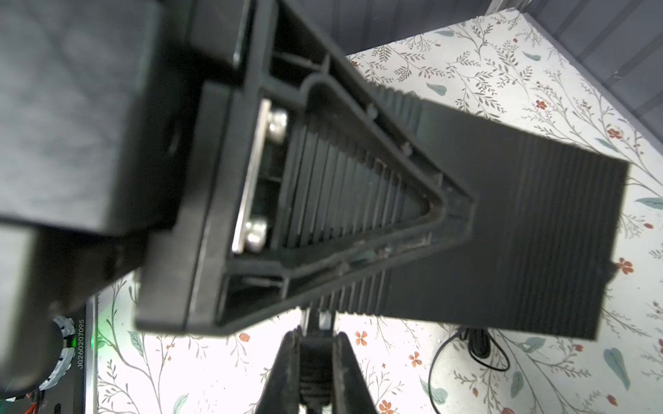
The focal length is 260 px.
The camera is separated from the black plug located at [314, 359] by 8.1 cm.
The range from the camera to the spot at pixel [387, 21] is 43.3 cm.
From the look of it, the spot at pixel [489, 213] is 9.3 cm from the camera.
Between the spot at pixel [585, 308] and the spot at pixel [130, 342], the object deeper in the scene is the spot at pixel [130, 342].
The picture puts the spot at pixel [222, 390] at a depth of 25.1 cm.
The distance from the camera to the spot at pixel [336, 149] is 7.3 cm.
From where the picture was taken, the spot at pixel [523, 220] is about 9.7 cm away.
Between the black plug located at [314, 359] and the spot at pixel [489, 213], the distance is 7.4 cm.
